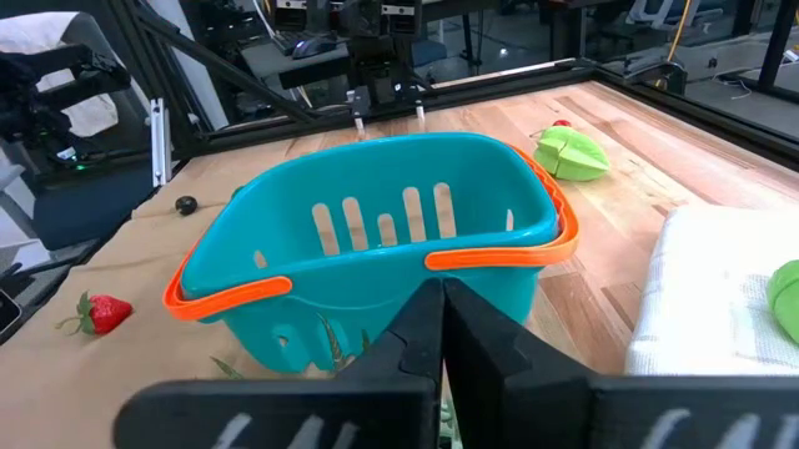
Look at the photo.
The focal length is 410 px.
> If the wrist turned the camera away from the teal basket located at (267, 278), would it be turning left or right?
right
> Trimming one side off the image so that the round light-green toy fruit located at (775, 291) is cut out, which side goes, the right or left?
right
